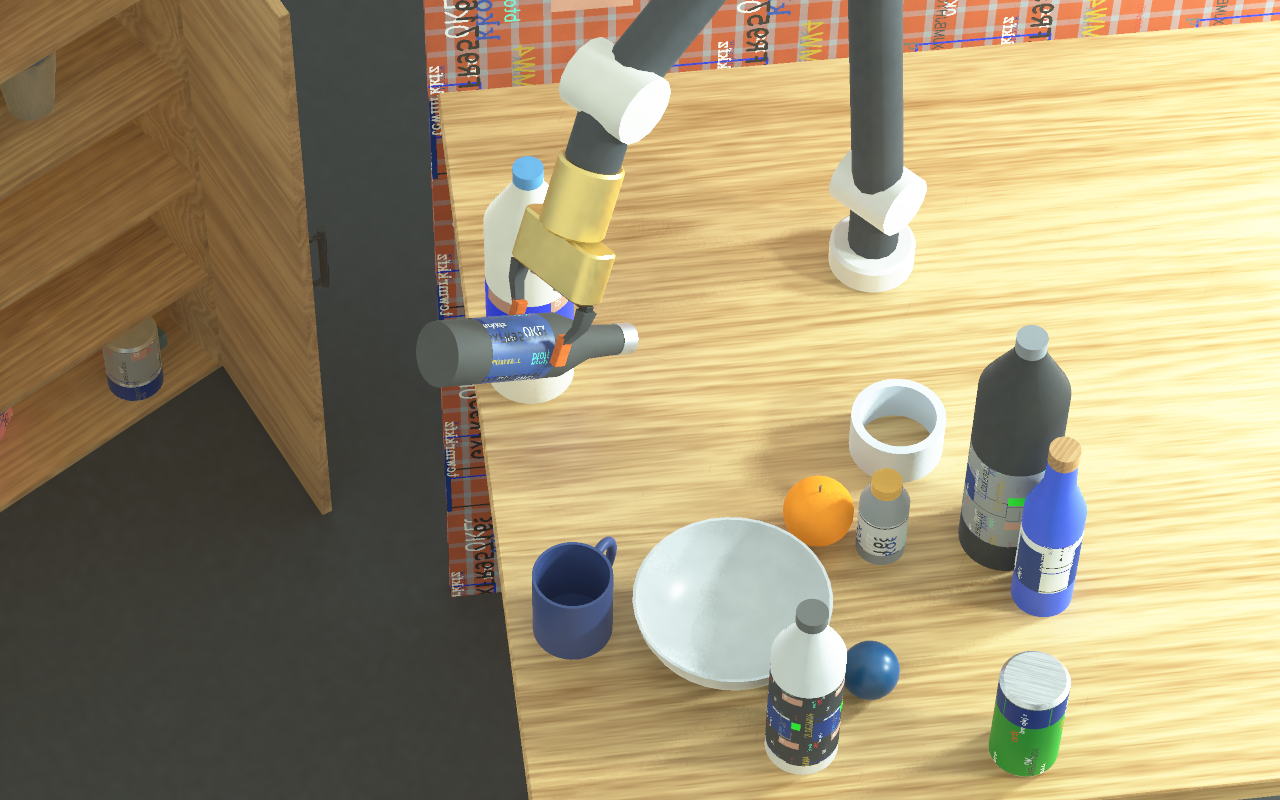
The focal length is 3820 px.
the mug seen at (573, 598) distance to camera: 12 feet
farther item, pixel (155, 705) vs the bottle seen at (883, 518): pixel (155, 705)
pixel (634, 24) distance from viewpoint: 11 feet
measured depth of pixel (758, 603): 12 feet
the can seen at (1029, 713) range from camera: 12 feet
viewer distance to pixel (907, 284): 13 feet
